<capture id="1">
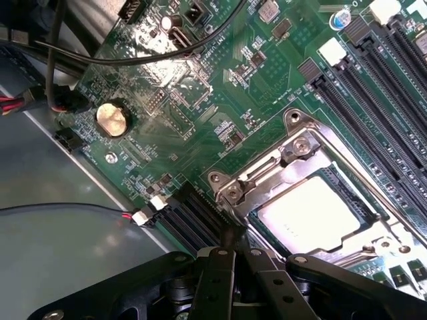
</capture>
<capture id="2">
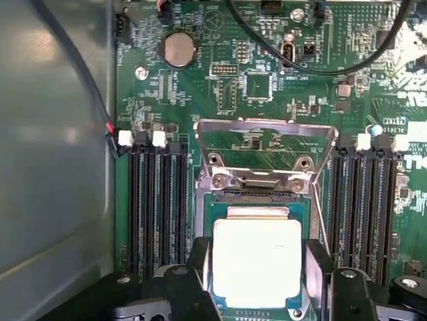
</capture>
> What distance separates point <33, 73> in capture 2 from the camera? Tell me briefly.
That's 137 millimeters.
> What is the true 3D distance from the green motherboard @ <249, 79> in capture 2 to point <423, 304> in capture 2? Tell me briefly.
That's roughly 147 millimeters.
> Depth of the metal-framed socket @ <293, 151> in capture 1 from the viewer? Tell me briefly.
131 millimeters.
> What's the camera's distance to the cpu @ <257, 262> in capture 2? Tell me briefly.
About 142 millimeters from the camera.
